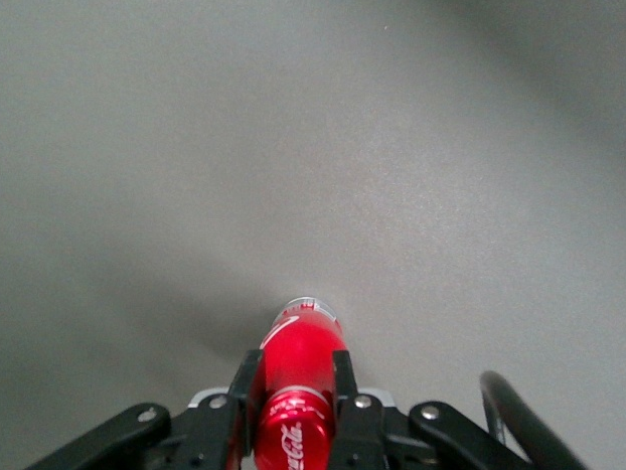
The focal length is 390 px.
Would you say the bottle at pixel (304, 333) is behind pixel (387, 26), depth-wise, from the camera's view?
A) No B) Yes
=> A
If I'm looking through this camera, how far away is pixel (508, 200)?
A) 52.1 centimetres B) 30.9 centimetres C) 87.7 centimetres D) 147.6 centimetres
=> B
nearer the camera? pixel (285, 123) or pixel (87, 437)
A) pixel (87, 437) B) pixel (285, 123)
=> A
Tell me if pixel (495, 263) is nearer to the camera than 70 centimetres.
A) No B) Yes
=> B
Tell me the distance from the viewpoint to pixel (413, 362).
A) 57.8 centimetres B) 30.1 centimetres C) 212.3 centimetres D) 110.7 centimetres
=> B
Kindly provide the distance between pixel (495, 263) and the bottle at pixel (304, 333).
A) 32.8 centimetres B) 20.3 centimetres
=> B
Work out how far pixel (99, 356) is from the camera's viewpoint.
A) 29.4 centimetres B) 48.1 centimetres
=> A
